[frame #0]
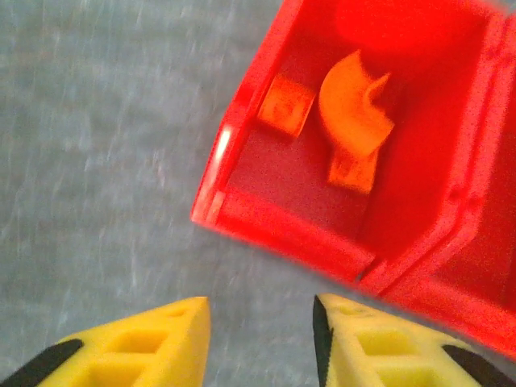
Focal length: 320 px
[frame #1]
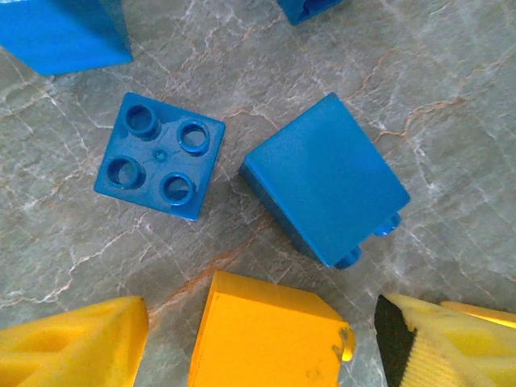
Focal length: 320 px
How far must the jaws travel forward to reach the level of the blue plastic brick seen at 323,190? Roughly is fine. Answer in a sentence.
For the fingertips to be even with the blue plastic brick seen at 323,190, the arm must advance 9 millimeters.

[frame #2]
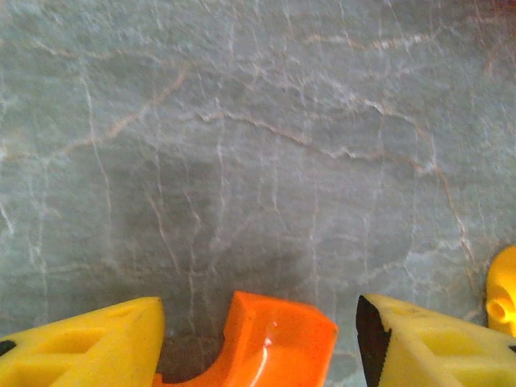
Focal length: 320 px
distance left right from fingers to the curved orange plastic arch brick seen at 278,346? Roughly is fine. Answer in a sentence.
The side-to-side move that centers the gripper on the curved orange plastic arch brick seen at 278,346 is 7 millimeters to the right.

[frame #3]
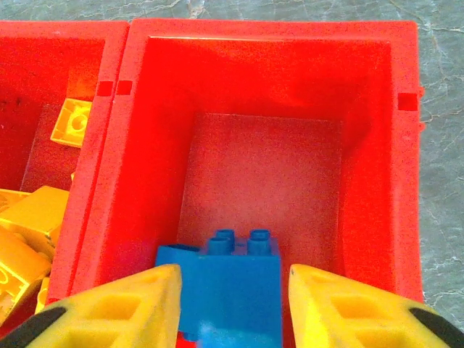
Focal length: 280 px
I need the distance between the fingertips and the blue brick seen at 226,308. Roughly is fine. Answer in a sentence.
From the end effector fingertips to the blue brick seen at 226,308 it is 38 millimeters.

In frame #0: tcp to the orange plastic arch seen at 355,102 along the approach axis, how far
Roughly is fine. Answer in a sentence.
For the fingertips to be even with the orange plastic arch seen at 355,102, the arm must advance 155 millimeters.

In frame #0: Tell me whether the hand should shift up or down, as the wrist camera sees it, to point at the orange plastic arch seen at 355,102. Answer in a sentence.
To face the orange plastic arch seen at 355,102 head-on, the arm should shift in its camera frame up.

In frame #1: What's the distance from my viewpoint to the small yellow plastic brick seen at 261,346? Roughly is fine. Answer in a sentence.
The depth of the small yellow plastic brick seen at 261,346 is 83 millimeters.

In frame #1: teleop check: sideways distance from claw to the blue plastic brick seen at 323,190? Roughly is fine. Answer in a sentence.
The TCP must translate sideways to align with the blue plastic brick seen at 323,190, by 17 millimeters to the right.

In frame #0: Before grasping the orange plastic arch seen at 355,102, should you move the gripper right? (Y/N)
Y

